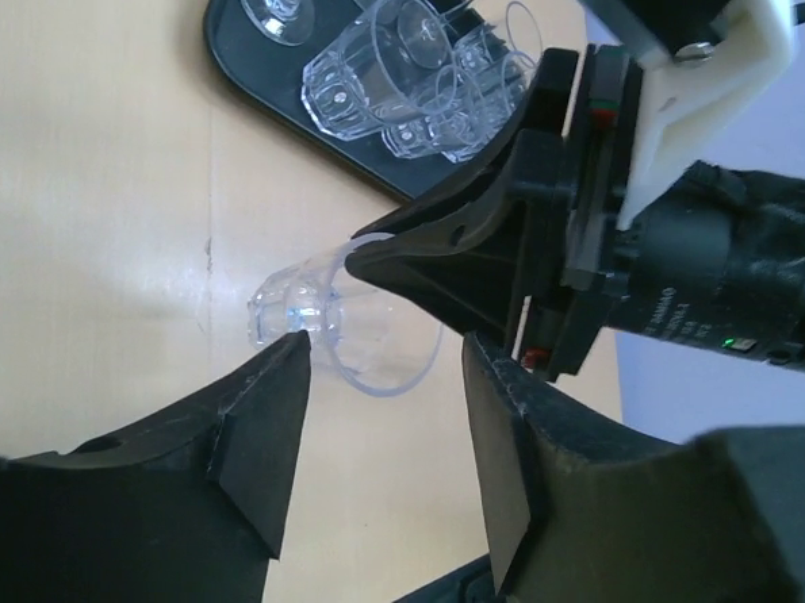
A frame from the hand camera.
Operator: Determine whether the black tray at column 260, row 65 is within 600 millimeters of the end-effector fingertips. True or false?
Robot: true
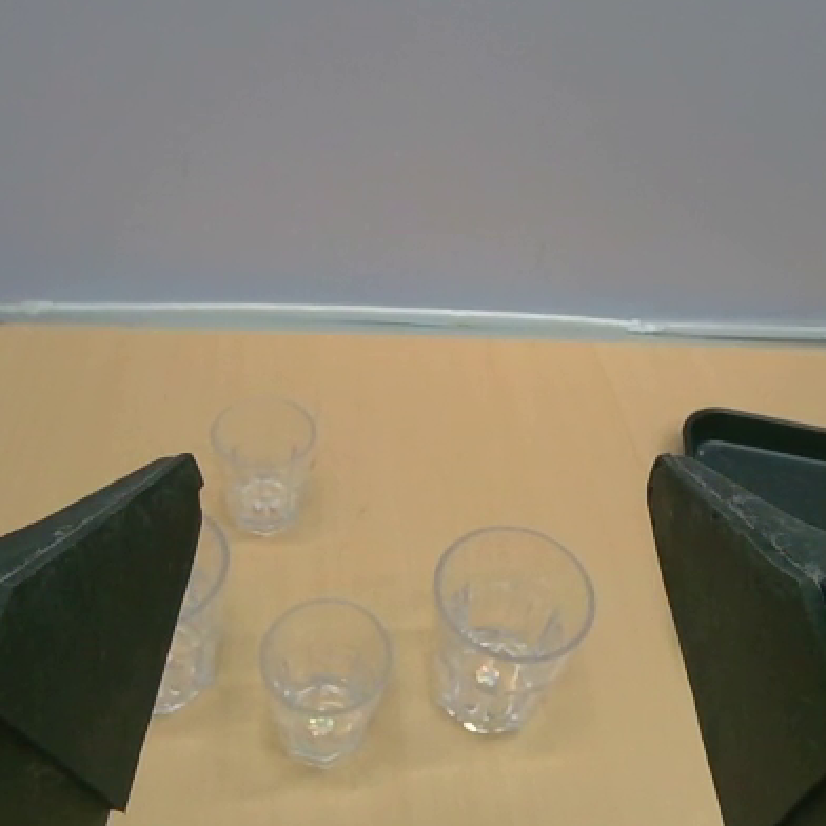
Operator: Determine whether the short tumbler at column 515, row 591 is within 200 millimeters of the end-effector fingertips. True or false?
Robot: false
